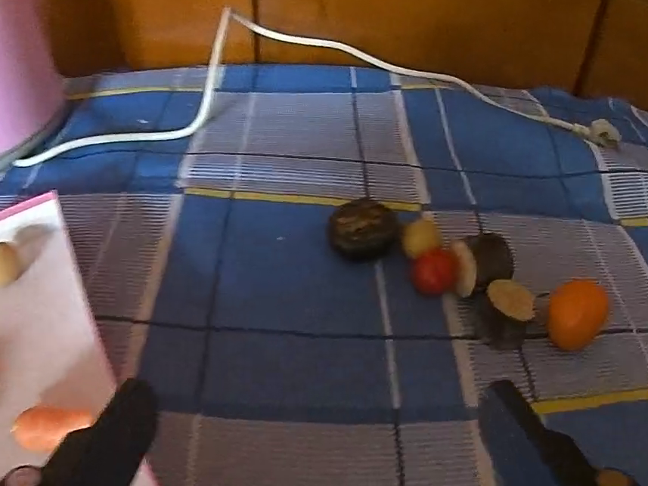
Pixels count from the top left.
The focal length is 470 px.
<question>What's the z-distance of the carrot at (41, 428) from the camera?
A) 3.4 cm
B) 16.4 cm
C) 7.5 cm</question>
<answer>B) 16.4 cm</answer>
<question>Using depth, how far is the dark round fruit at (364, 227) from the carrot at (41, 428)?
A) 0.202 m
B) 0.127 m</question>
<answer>A) 0.202 m</answer>
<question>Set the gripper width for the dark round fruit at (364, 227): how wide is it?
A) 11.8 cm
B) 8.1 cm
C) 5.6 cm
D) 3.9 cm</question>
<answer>D) 3.9 cm</answer>
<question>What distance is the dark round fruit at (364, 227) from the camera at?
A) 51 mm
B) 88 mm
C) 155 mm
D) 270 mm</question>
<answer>D) 270 mm</answer>
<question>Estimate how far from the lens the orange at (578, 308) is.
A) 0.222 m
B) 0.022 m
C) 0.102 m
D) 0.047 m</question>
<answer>A) 0.222 m</answer>
